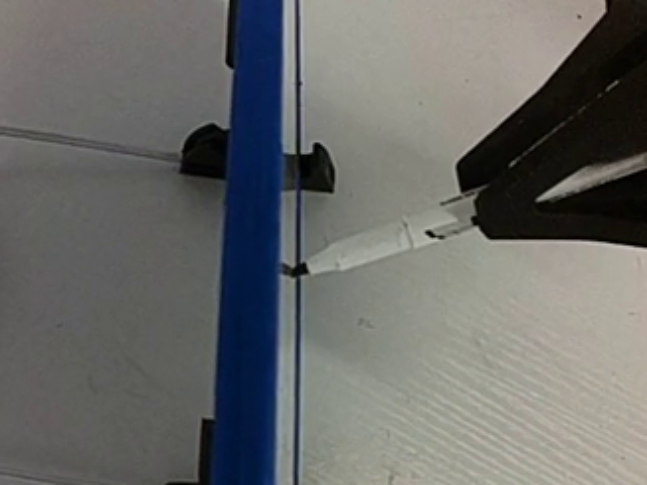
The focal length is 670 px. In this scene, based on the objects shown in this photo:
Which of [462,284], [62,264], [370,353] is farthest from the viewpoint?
[462,284]

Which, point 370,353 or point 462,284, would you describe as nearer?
point 370,353

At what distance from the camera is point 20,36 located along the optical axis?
33.0 cm

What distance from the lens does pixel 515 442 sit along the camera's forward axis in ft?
1.014

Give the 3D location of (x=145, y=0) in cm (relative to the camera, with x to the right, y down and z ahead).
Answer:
(-10.0, -14.0, 36.2)

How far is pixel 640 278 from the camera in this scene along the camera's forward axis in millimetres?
376

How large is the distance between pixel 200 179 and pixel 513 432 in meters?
0.196

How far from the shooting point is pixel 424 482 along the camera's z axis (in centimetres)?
28.9

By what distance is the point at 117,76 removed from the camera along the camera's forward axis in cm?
33.5

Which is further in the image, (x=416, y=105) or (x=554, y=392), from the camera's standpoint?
(x=416, y=105)

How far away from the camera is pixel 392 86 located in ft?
1.255

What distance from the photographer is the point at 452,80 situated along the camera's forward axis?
0.398 metres

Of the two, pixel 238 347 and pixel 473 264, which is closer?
pixel 238 347

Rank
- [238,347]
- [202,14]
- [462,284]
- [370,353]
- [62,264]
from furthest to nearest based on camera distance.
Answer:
[202,14]
[462,284]
[370,353]
[62,264]
[238,347]

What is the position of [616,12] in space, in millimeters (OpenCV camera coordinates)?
(90, -70, 185)

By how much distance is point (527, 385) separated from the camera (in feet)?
1.064

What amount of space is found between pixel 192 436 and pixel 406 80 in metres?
0.236

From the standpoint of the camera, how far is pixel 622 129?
160 millimetres

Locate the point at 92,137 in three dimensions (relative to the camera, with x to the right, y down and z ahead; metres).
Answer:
(-0.113, -0.053, 0.316)

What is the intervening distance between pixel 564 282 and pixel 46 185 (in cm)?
27.5

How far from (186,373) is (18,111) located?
0.518ft

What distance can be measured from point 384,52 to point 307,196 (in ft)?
0.383

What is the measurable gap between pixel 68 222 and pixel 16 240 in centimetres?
2.5
